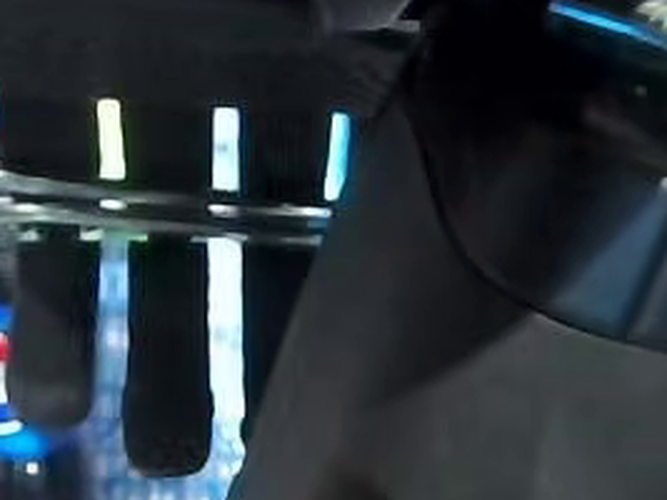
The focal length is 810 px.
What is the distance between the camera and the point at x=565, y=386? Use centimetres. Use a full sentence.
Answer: The point at x=565, y=386 appears at a camera distance of 7 cm.
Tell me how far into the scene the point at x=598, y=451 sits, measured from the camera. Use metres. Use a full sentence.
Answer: From where the picture was taken, the point at x=598, y=451 is about 0.08 m away.
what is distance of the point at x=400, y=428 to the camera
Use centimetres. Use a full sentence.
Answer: Along the camera's viewing axis, the point at x=400, y=428 is 8 cm out.
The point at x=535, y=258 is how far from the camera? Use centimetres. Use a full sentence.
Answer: In camera coordinates, the point at x=535, y=258 has a depth of 7 cm.
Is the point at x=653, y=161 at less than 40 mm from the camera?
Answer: No
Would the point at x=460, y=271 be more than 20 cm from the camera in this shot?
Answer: No
